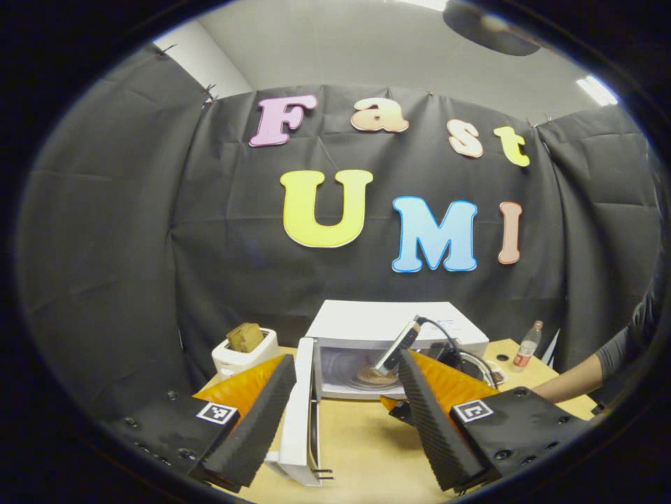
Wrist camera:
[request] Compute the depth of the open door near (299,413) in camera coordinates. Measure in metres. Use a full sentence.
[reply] Measured from the camera, the open door near (299,413) is 0.236 metres away.
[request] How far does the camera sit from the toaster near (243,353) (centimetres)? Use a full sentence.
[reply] The camera sees the toaster near (243,353) at a depth of 51.7 centimetres.
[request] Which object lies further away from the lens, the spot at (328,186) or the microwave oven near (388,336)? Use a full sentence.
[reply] Comparing the microwave oven near (388,336) and the spot at (328,186), the more distant object is the spot at (328,186).
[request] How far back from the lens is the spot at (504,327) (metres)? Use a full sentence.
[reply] From the viewpoint of this photo, the spot at (504,327) is 0.818 metres away.
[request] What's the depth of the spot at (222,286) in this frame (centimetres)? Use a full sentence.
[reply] The spot at (222,286) lies at roughly 81.3 centimetres from the camera.
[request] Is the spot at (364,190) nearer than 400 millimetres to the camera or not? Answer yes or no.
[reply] No.
